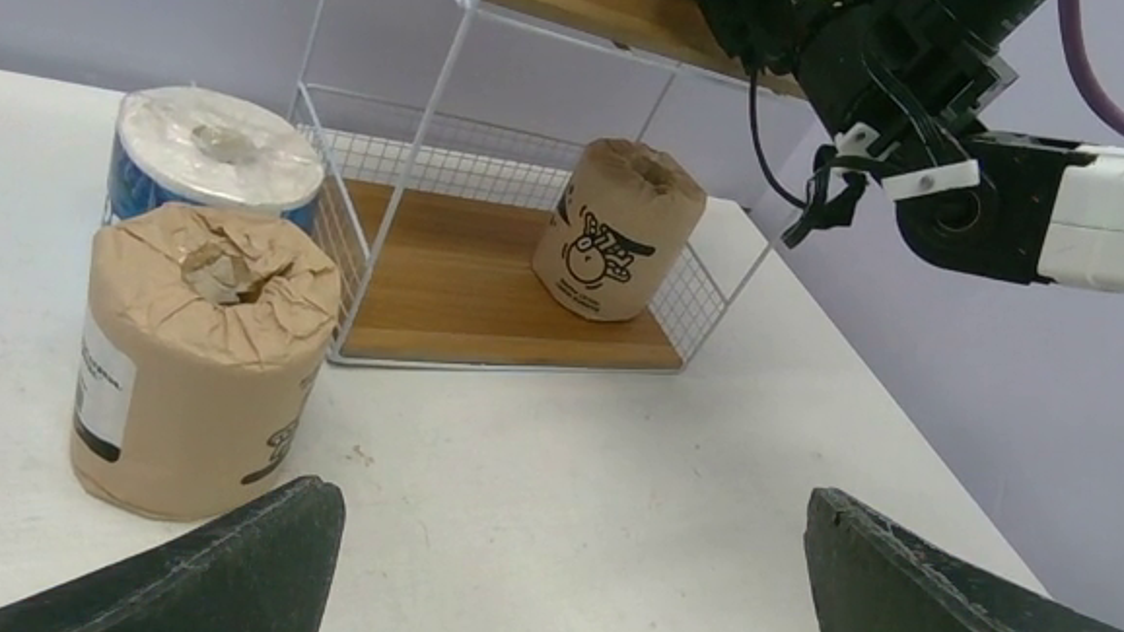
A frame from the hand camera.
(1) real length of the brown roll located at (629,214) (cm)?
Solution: 14.1
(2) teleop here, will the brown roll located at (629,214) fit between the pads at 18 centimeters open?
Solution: yes
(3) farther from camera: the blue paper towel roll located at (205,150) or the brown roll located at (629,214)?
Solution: brown roll
